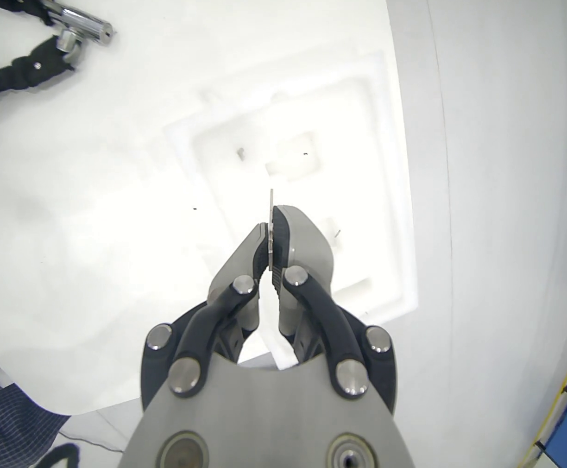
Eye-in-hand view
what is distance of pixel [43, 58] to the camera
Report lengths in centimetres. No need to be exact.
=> 15 centimeters
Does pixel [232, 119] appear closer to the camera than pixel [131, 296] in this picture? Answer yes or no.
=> Yes
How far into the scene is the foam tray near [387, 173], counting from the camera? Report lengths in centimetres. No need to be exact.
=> 22 centimeters
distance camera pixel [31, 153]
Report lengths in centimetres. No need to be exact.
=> 18 centimeters
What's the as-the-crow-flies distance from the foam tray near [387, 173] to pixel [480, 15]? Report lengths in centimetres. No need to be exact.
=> 127 centimeters
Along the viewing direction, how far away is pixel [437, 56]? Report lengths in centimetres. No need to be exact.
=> 82 centimeters
